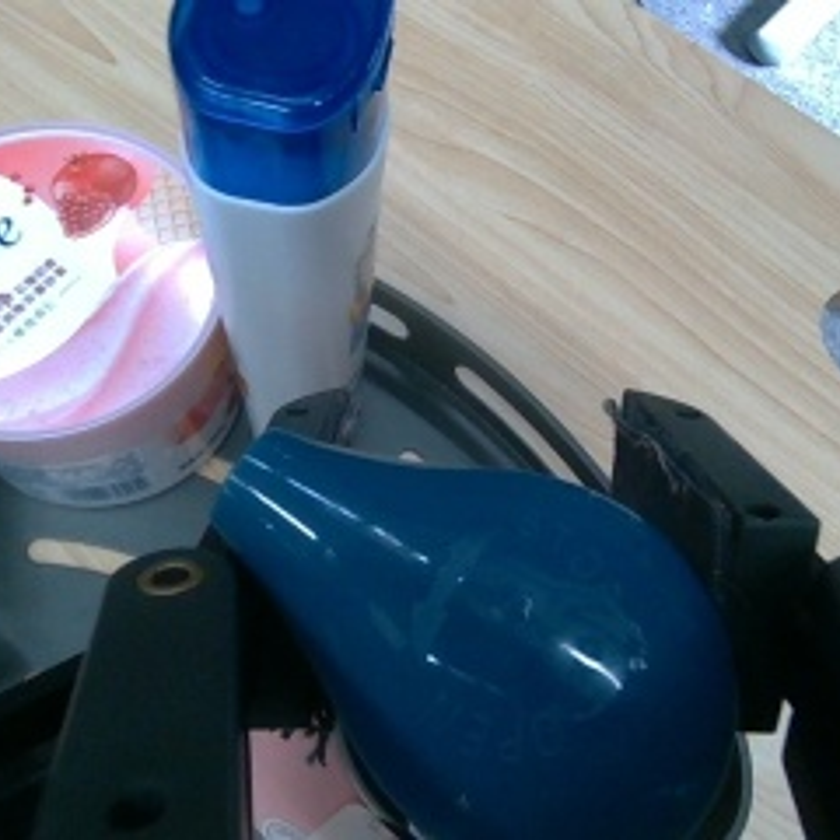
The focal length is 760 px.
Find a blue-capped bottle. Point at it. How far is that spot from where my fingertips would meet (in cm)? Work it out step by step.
Where the fingertips would meet: at (467, 477), depth ≈ 11.2 cm
Blue-capped bottle: at (278, 61), depth ≈ 10.7 cm
Ahead = object depth - fingertip depth = 10.7 - 11.2 = -0.5 cm
Right of the fingertips ≈ -2.7 cm
Down from the fingertips ≈ -5.9 cm
Total distance = √(ahead² + right² + down²) = √((-0.5)² + (-2.7)² + (-5.9)²) = 6.5 cm
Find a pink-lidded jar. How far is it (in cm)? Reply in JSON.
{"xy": [29, 316], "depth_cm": 19.2}
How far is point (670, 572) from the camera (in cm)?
7.8
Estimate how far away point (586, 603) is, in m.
0.074
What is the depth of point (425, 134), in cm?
32.0
